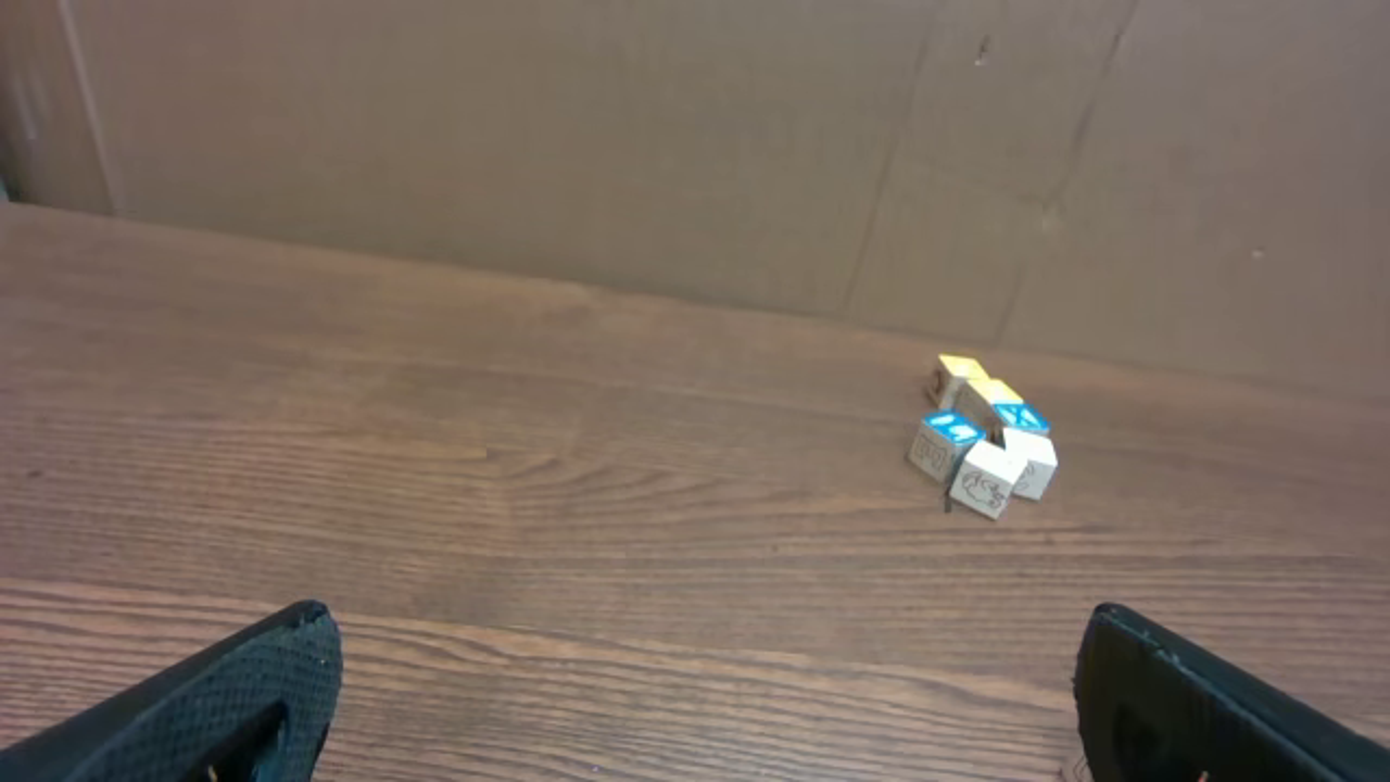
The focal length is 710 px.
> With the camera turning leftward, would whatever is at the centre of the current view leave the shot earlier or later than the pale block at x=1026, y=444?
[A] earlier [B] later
[B]
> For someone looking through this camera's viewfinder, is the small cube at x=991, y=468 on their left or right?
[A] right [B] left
[A]
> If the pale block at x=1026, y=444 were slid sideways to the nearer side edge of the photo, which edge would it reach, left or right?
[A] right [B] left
[A]
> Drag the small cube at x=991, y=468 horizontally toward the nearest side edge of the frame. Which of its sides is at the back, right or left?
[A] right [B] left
[B]
